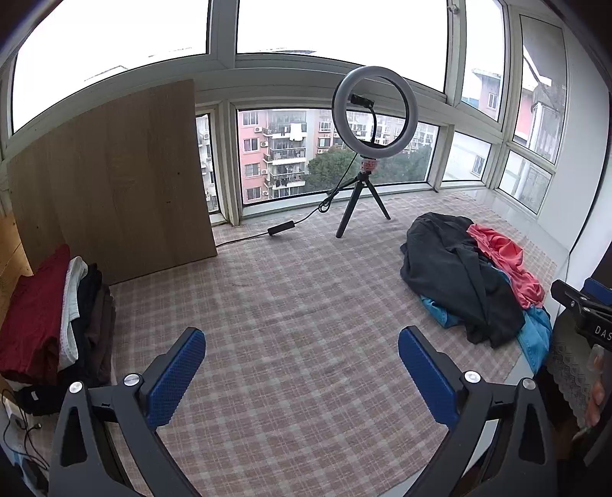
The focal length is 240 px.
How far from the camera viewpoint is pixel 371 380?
0.317 meters

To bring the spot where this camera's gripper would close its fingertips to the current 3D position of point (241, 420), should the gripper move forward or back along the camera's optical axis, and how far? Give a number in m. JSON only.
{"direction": "forward", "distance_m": 0.132}

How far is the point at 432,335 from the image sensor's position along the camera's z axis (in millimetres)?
378

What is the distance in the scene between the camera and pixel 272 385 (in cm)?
31.0

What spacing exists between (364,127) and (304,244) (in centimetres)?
46.2

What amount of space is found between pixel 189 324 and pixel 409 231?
0.557m

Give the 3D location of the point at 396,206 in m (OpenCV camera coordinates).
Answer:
(0.332, -0.186, 0.774)

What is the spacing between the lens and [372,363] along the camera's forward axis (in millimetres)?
341

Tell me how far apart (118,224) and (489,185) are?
187.7 centimetres

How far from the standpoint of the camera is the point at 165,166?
39.3cm

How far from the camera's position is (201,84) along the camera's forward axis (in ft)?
1.178

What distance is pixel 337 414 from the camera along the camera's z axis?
0.910 feet

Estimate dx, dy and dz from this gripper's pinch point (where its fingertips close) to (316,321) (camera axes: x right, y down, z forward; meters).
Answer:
(0.025, 0.076, 0.275)

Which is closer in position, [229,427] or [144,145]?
[229,427]

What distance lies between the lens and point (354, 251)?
56.3cm

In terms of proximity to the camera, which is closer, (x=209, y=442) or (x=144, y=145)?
(x=209, y=442)

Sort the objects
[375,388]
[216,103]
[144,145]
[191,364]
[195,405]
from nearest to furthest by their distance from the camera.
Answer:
[191,364] < [195,405] < [375,388] < [144,145] < [216,103]

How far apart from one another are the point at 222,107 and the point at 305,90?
0.202 metres

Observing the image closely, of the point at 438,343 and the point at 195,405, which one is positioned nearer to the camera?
the point at 195,405

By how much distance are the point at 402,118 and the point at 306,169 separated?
41.5 centimetres

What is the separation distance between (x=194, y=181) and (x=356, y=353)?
1.485ft

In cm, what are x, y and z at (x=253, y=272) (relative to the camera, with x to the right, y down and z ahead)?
(-10.4, 3.0, 49.2)

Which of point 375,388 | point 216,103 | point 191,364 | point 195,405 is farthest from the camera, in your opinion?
point 216,103

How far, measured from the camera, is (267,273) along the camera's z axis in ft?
1.612

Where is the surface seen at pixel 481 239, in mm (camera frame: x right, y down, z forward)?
(486, -52, 503)

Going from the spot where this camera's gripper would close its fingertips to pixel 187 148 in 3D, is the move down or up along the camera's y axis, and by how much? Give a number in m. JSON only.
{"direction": "up", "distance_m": 0.260}

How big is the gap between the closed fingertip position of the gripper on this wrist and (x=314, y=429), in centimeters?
23.7
